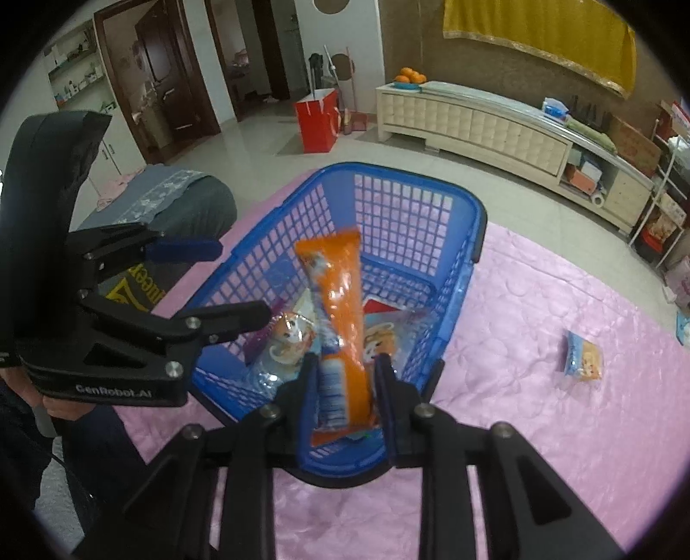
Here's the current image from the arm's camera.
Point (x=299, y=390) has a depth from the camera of 0.090 meters.
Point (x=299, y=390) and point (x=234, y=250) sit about 0.155 meters from each other.
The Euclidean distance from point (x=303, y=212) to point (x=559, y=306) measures 0.352 meters.
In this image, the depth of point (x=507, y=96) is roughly 1.027 meters.
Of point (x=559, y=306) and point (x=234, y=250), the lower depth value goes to point (x=234, y=250).
